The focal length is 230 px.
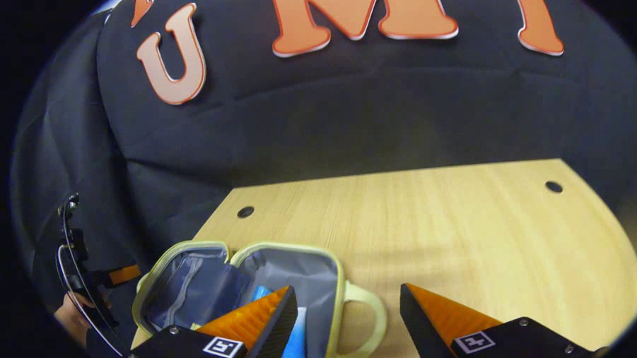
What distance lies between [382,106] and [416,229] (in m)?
0.29

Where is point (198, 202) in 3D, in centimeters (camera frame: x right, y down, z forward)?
(-45.3, 9.1, 76.1)

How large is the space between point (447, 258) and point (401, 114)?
0.34 metres

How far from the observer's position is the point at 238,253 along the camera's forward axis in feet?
1.26

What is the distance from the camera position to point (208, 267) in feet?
1.32

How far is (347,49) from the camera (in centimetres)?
36.0

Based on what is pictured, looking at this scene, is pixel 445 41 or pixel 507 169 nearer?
pixel 445 41

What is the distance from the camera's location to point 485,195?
1.375ft

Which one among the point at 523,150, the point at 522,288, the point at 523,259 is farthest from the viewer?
the point at 523,150

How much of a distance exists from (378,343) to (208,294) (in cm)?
29.7

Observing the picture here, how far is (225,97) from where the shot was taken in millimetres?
478

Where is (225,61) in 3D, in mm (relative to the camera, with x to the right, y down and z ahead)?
(-214, -298, 413)

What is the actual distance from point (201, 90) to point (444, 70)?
546 mm

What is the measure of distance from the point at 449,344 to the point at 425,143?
493 millimetres

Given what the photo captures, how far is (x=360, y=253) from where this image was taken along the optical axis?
1.317ft

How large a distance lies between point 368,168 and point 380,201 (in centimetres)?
10.9

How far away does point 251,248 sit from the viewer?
39.8 cm

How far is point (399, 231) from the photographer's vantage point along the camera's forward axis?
1.373 feet

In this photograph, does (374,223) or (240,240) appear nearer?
(374,223)

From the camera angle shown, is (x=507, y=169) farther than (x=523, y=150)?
Yes

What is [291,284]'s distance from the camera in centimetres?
37.8

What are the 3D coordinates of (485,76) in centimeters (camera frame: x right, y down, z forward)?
(32.5, -24.5, 31.8)

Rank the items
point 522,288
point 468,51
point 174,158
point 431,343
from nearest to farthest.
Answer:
1. point 431,343
2. point 522,288
3. point 468,51
4. point 174,158
